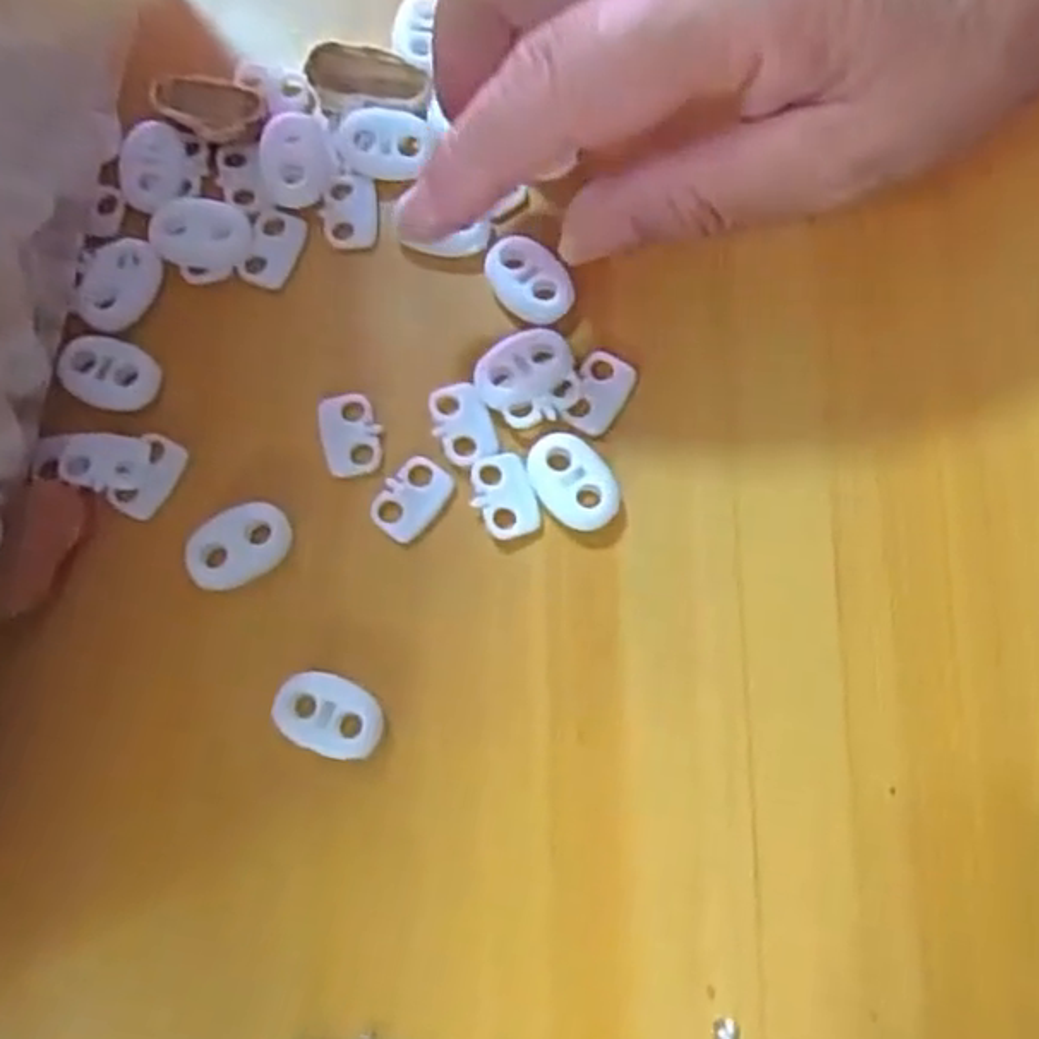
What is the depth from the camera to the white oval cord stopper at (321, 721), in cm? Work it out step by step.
Opposite edges: (270, 715), (384, 716)
Actual size across the view ~ 2.3 cm
Apparent size = sqrt((384 - 270)**2 + (716 - 715)**2) = 114 px
Focal length ~ 1030 px
Distance from the camera = focal length * actual size / apparent size = 1030 * 2.3 / 114 = 20.8 cm
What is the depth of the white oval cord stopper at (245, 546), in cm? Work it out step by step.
Opposite edges: (187, 573), (288, 519)
Actual size across the view ~ 2.4 cm
Apparent size = sqrt((288 - 187)**2 + (573 - 519)**2) = 115 px
Distance from the camera = focal length * actual size / apparent size = 1030 * 2.4 / 115 = 21.5 cm
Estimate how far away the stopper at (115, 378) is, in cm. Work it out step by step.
Opposite edges: (56, 373), (162, 373)
Actual size across the view ~ 2.3 cm
Apparent size = 162 - 56 = 106 px
Distance from the camera = focal length * actual size / apparent size = 1030 * 2.3 / 106 = 22.3 cm
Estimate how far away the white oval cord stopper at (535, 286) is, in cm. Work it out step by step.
Opposite edges: (486, 278), (571, 278)
Actual size across the view ~ 1.9 cm
Apparent size = 571 - 486 = 85 px
Distance from the camera = focal length * actual size / apparent size = 1030 * 1.9 / 85 = 23.0 cm
